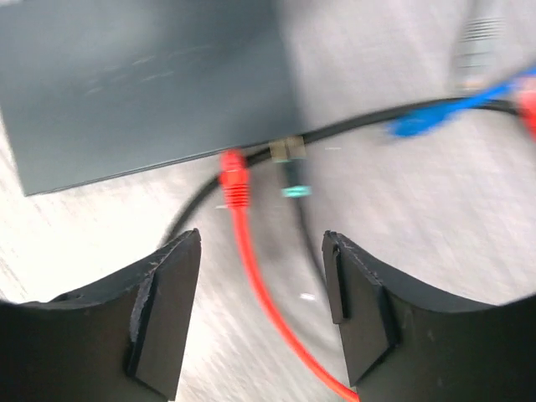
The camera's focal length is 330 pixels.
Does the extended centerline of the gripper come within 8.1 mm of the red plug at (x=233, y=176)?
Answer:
No
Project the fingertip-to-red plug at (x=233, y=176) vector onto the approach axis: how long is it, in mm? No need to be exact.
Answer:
About 49 mm.
